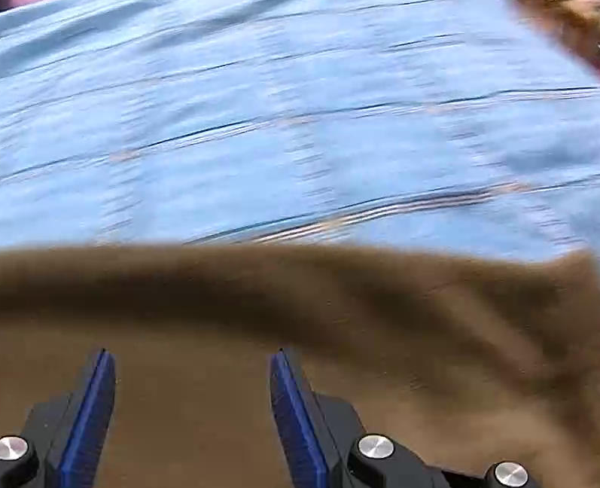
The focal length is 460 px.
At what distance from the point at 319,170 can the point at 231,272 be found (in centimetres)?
14.8

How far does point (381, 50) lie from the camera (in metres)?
0.449

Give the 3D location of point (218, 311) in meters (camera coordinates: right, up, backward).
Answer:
(-0.030, -0.025, -0.168)

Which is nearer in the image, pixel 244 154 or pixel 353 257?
pixel 353 257

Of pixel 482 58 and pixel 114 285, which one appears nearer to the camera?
pixel 114 285

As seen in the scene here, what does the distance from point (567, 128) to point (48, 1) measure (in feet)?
2.292

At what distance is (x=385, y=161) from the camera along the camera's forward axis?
1.008 feet

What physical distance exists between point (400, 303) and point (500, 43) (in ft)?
1.423

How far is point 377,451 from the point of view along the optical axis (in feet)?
0.259

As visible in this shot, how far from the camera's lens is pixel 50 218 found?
27.5 cm

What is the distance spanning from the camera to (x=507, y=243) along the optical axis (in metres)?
0.240

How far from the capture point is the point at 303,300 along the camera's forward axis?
0.557 ft

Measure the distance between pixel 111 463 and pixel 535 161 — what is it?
12.47 inches

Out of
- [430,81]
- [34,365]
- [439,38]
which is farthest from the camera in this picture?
[439,38]

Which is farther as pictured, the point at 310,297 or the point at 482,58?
the point at 482,58

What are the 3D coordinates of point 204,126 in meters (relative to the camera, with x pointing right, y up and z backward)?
(-0.073, 0.094, -0.353)

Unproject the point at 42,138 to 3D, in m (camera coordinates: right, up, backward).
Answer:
(-0.220, 0.094, -0.351)

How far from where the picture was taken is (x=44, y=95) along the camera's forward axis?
414 mm

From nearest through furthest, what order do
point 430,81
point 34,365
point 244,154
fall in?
point 34,365 → point 244,154 → point 430,81

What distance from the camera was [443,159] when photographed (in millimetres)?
306

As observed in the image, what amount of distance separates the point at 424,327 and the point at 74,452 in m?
0.130

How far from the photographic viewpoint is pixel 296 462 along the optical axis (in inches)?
3.46

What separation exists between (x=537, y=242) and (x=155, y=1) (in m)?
0.564
